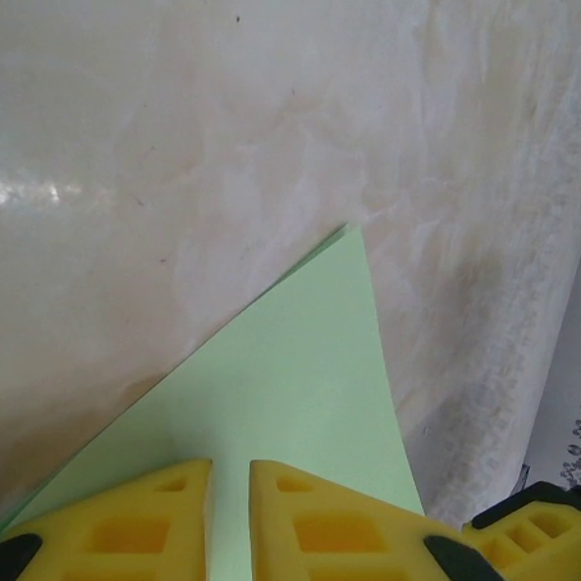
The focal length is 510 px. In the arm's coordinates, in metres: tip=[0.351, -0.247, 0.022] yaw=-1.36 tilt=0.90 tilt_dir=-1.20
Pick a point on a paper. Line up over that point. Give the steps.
Paper: at (288, 385)
Going straight down, the gripper lands at: (202, 468)
Error right in the image ~ 0.028 m
Error up in the image ~ 0.007 m
Image right, in the arm's axes = (cos(yaw), sin(yaw)) = (cos(-1.36), sin(-1.36)) = (0.209, -0.978)
Image up, in the arm's axes = (-sin(yaw), cos(yaw)) = (0.978, 0.209)
Move = error right * image right + error up * image up = 0.028 * (0.209, -0.978) + 0.007 * (0.978, 0.209) = (0.013, -0.026) m
Goal = tip + move = (0.351, -0.247) + (0.013, -0.026) = (0.364, -0.273) m
Distance to move = sqrt(0.013**2 + (-0.026)**2) = 0.029 m
Lined up before moving (within 0.02 m)? 0.029 >= 0.02, so no
